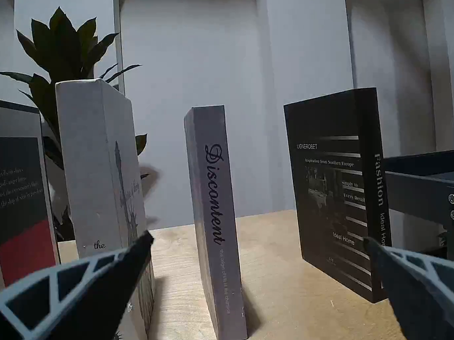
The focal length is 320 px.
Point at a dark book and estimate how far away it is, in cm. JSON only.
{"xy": [335, 129], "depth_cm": 38.4}
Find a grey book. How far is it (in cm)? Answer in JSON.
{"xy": [208, 163], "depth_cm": 29.9}
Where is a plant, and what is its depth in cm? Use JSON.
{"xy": [68, 51], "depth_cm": 118.9}
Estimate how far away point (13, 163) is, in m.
0.316
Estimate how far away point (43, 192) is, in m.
0.385
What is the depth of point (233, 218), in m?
0.309
